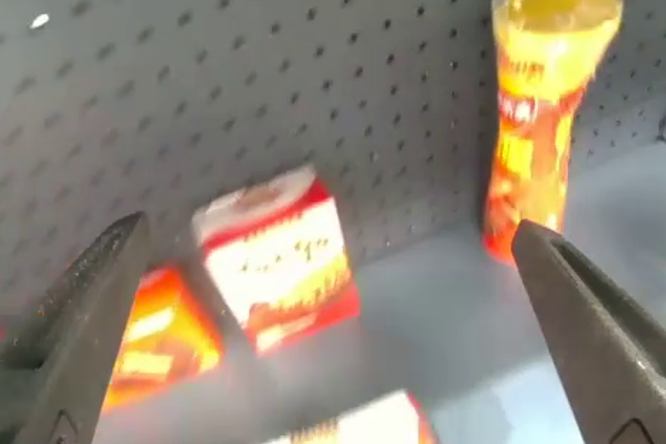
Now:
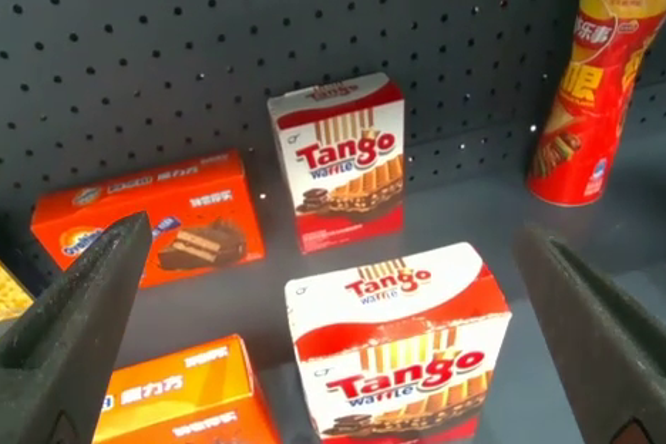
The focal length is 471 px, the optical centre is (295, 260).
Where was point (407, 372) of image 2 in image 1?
out of view
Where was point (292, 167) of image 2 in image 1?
[227, 286]
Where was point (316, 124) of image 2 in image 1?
[246, 239]
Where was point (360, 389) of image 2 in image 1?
out of view
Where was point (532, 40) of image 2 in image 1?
[461, 105]
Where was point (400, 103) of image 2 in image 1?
[330, 202]
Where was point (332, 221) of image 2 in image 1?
[283, 318]
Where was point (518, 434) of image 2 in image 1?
out of view
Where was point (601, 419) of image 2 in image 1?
on the gripper
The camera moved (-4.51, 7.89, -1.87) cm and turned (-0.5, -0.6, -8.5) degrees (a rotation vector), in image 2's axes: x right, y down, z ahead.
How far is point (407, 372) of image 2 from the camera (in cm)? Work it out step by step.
In image 1: out of view, so can't triangulate
Depth by eye ≈ 22.8 cm
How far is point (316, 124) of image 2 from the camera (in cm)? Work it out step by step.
In image 1: (246, 239)
Lens distortion: small
Without the rotation = (246, 239) rotated by (0.5, 0.6, 8.5) degrees = (255, 228)
Disparity in y = 228 - 124 = 104 px
Pixels from centre = 228 - 260 = -32 px
Depth = (focal length · move down - pixels from centre · move ahead) / disparity = (471 · 7.89 - (-32) · (-1.87)) / 104 = (3716.19 - 59.84) / 104 = 3656.35 / 104 = 35.2 cm
